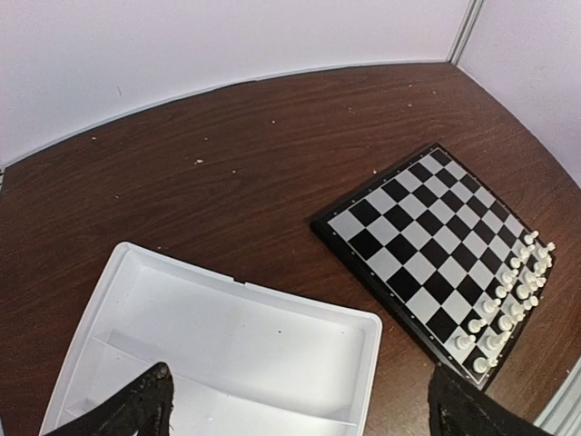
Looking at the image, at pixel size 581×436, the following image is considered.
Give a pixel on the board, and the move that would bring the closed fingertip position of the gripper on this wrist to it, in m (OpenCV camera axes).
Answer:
[408, 228], offset (0.135, -0.051, 0.270)

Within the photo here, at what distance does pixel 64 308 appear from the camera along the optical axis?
0.28 metres

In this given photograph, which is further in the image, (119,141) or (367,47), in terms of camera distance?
(367,47)

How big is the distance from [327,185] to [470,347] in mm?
272

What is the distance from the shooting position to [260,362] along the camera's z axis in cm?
27.6

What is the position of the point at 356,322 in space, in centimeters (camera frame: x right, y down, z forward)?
(5.7, 9.5, 29.1)

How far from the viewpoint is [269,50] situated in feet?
1.72

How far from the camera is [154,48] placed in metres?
0.41

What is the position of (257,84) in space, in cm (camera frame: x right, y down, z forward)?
(-7.9, -26.8, 53.2)

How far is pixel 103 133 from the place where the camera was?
43.1 centimetres

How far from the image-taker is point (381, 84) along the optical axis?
581 millimetres

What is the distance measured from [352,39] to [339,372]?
2.096ft

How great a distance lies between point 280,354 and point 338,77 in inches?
20.86

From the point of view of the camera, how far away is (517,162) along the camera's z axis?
0.50 m

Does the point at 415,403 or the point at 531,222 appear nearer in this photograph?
the point at 415,403

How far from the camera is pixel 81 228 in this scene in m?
0.34

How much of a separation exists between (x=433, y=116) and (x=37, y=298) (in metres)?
0.71

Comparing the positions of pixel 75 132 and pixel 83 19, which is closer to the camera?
pixel 83 19
